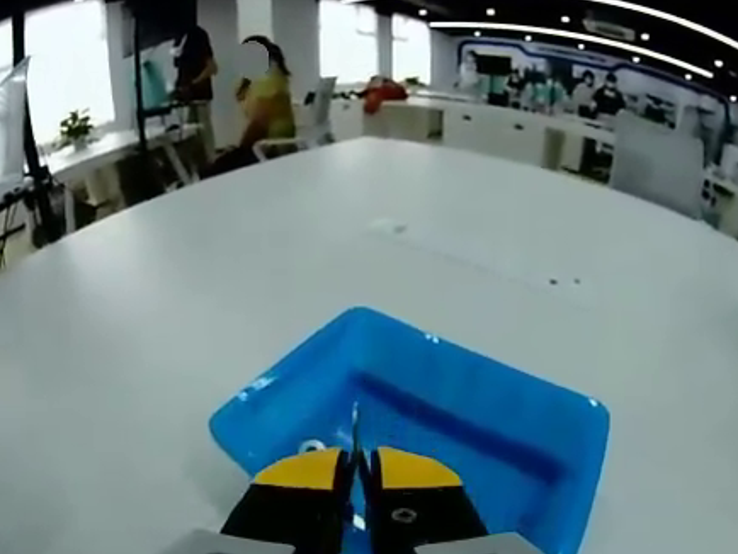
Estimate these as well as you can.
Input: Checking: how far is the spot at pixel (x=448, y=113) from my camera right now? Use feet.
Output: 7.9
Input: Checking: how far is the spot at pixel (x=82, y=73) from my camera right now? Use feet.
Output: 8.6
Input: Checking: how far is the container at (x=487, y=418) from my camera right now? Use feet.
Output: 0.6
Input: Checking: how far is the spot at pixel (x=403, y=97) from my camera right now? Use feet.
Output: 9.5
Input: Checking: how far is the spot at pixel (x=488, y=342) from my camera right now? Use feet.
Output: 0.9
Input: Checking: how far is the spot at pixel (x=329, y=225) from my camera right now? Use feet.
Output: 1.5
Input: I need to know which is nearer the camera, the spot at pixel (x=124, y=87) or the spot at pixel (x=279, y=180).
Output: spot at pixel (x=279, y=180)
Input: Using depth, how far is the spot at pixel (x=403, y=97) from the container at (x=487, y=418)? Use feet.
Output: 10.5
